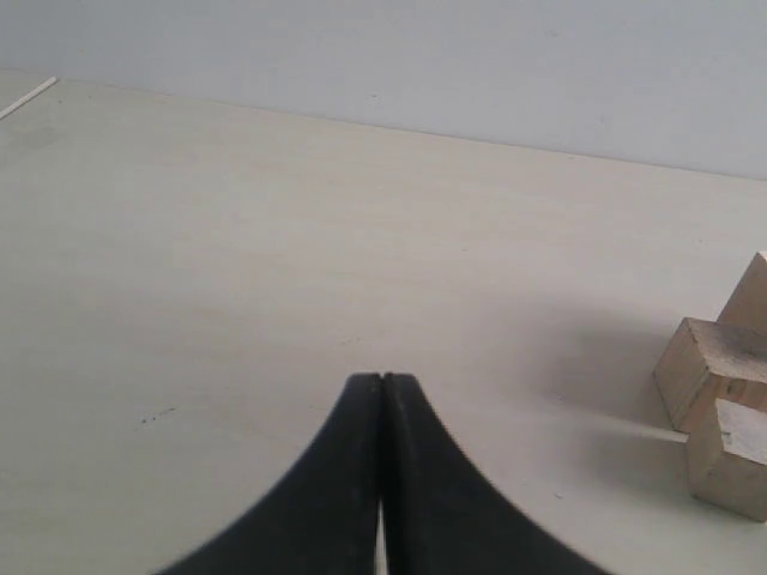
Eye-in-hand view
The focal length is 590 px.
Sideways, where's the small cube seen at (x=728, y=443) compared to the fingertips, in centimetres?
right: 17.2 centimetres
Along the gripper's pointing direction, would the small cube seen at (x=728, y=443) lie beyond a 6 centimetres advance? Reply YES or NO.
YES
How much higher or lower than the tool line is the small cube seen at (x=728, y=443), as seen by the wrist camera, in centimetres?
down: 11.9 centimetres
